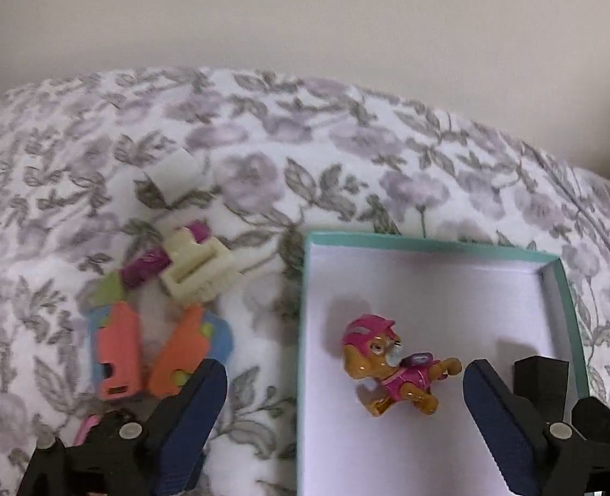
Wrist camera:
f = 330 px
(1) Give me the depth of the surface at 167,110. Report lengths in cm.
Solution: 35.5
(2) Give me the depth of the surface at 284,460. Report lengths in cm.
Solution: 18.2
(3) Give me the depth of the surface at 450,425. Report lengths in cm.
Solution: 19.0
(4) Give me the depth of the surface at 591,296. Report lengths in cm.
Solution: 25.0
